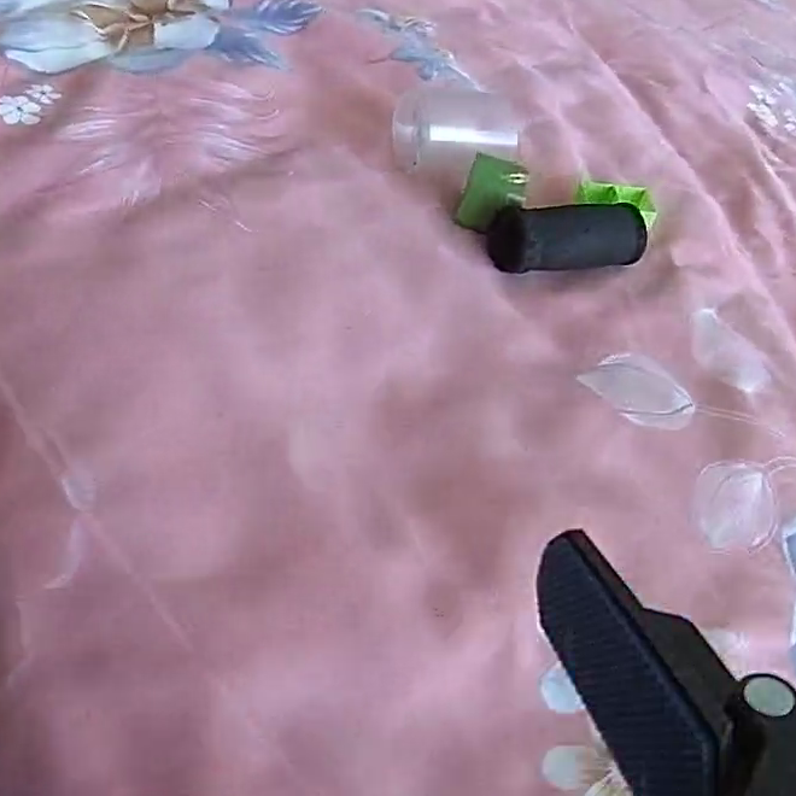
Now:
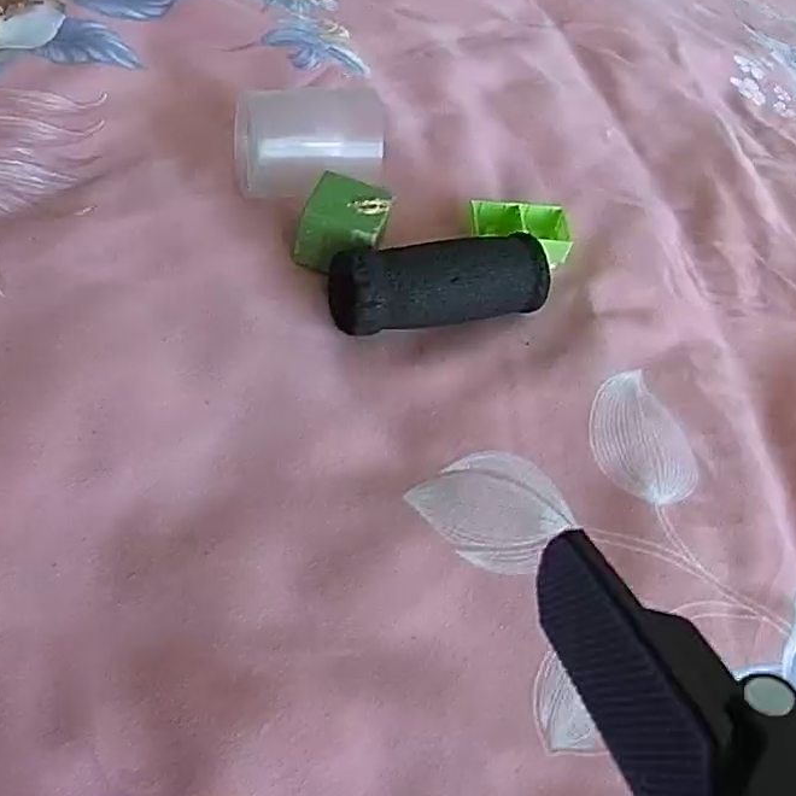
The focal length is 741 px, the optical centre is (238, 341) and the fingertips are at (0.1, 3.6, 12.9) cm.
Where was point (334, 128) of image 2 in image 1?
[480, 120]
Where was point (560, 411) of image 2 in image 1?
[667, 330]
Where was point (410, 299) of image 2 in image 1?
[557, 244]
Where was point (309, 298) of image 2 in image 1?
[472, 247]
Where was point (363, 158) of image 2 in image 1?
[503, 144]
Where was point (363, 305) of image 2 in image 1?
[527, 245]
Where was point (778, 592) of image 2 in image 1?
out of view
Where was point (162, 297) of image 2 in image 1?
[371, 237]
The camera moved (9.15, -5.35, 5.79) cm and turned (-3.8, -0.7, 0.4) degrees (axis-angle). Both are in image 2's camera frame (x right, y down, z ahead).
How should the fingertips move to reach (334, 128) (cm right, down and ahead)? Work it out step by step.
In image 1: (480, 120)
Lens distortion: too large to triangulate
Depth ≈ 29.6 cm
Right of the camera ≈ 4.0 cm
Down from the camera ≈ -8.8 cm
From the fingertips = (right, down, depth) − fingertips = (4.0, -8.8, 29.6) − (0.1, 3.6, 12.9) = (3.9, -12.4, 16.7) cm
Between the fingers? no
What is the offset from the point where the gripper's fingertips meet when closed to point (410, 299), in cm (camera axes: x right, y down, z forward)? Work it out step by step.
In image 1: (557, 244)
Lens distortion: too large to triangulate
Depth ≈ 26.0 cm
Right of the camera = (x − centre x) × depth ÷ focal length = (410 − 238) × 26.0 ÷ 741 = 6.0 cm
Down from the camera = (y − centre y) × depth ÷ focal length = (299 − 341) × 26.0 ÷ 741 = -1.5 cm
From the fingertips = (right, down, depth) − fingertips = (6.0, -1.5, 26.0) − (0.1, 3.6, 12.9) = (5.9, -5.1, 13.1) cm
Between the fingers? no
